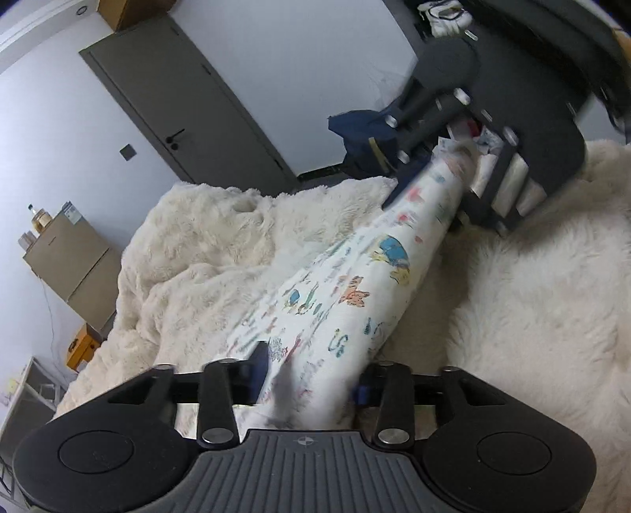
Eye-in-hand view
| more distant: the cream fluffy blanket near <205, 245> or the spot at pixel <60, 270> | the spot at pixel <60, 270> |
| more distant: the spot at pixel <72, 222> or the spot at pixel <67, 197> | the spot at pixel <67, 197> |
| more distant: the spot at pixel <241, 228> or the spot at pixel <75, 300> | the spot at pixel <75, 300> |
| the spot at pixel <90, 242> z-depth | 47.1 inches |
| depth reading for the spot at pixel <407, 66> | 49.5 inches |
